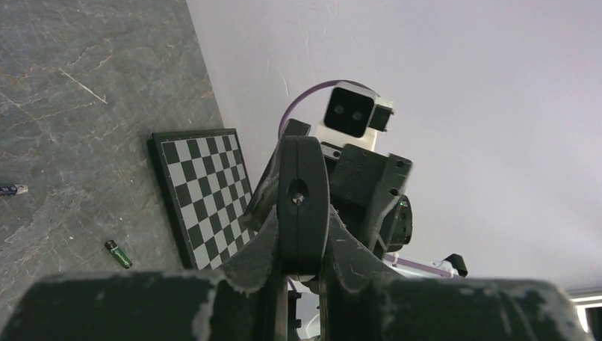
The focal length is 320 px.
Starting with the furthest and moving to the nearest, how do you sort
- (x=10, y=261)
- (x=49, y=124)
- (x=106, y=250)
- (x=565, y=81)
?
(x=565, y=81)
(x=106, y=250)
(x=49, y=124)
(x=10, y=261)

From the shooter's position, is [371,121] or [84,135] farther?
[84,135]

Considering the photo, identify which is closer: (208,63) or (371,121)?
(371,121)

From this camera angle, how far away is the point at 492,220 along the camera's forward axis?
761mm

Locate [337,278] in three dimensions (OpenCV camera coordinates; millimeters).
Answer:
(8, 23, 69)

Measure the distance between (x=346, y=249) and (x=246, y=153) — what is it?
0.74 meters

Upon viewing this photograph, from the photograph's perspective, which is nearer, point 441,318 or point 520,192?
point 441,318

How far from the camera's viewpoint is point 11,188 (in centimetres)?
29.7

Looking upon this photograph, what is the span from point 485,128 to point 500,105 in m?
0.06

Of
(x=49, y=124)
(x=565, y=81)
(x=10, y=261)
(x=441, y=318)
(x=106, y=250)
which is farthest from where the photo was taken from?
(x=565, y=81)

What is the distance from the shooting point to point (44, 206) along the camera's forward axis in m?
0.33

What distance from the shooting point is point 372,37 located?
71.8cm

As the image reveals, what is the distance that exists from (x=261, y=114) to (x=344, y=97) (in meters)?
0.52

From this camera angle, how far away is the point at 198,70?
2.342 feet

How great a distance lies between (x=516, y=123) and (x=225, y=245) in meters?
0.68

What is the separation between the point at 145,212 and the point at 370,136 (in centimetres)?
34.4

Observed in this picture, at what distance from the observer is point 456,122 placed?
0.73 metres

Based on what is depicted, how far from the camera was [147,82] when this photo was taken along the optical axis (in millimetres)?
535

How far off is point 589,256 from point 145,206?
96.1 cm

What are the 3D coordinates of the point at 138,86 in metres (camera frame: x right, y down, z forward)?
(-0.256, -0.132, 0.511)

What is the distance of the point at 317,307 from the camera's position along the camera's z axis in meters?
0.52

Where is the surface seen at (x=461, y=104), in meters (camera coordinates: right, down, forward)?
(0.362, -0.150, 0.717)

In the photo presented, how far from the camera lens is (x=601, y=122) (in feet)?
2.23
